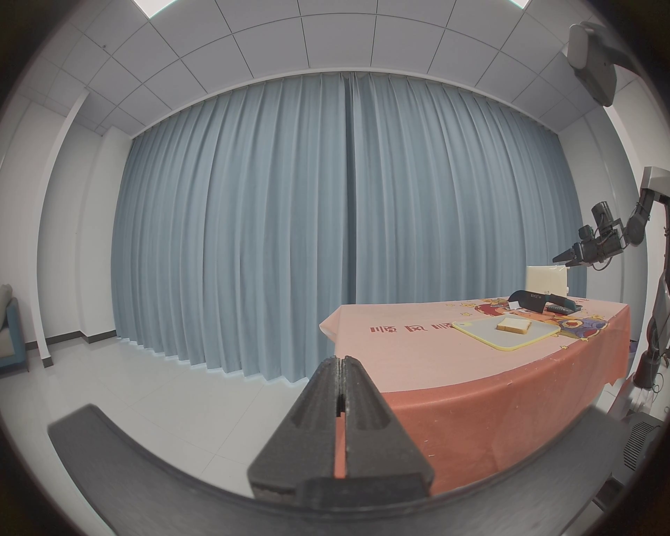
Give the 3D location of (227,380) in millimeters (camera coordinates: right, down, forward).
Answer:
(-862, 917, 1183)

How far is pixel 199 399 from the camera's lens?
35.68 inches

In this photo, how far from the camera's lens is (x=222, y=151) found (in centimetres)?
129.7

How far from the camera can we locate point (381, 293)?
48.12 inches

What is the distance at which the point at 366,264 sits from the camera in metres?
1.212

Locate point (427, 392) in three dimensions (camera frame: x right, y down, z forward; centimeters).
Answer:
(11.0, 14.7, 17.4)

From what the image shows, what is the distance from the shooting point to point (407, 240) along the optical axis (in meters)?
1.248

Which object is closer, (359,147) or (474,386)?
(474,386)

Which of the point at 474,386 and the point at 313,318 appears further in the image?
the point at 313,318

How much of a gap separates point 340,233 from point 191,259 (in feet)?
4.105

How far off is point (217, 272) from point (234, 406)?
985 mm

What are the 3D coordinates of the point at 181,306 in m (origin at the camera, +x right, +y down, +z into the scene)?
(-1.329, 0.349, 1.277)

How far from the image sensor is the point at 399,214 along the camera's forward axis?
1264mm

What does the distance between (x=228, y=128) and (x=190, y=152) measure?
0.454m

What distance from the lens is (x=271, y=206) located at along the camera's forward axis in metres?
1.272

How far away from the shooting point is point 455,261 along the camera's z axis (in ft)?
3.960

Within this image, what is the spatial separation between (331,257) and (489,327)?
39.04 inches

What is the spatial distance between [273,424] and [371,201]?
1576mm

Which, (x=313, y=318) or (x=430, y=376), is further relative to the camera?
(x=313, y=318)

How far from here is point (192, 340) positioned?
4.233 ft

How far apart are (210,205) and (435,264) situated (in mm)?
1829
